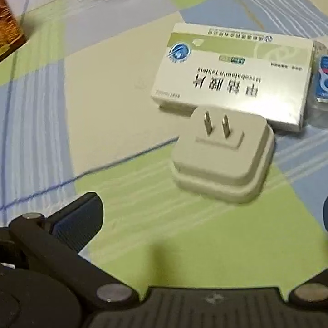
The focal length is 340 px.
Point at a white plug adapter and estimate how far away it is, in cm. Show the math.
Pixel: (224, 160)
Opposite edges: (177, 141), (269, 166)
Size in the image = sqrt((269 - 177)^2 + (166 - 141)^2) = 95 px
True size ≈ 6.4 cm
Depth = focal length * true size / size in the image = 340 * 6.4 / 95 = 22.9 cm
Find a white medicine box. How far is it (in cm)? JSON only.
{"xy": [236, 74], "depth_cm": 25.4}
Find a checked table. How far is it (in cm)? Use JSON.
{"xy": [32, 60], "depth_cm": 36.2}
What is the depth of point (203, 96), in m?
0.254
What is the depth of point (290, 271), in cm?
18.3
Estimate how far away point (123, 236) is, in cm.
21.2
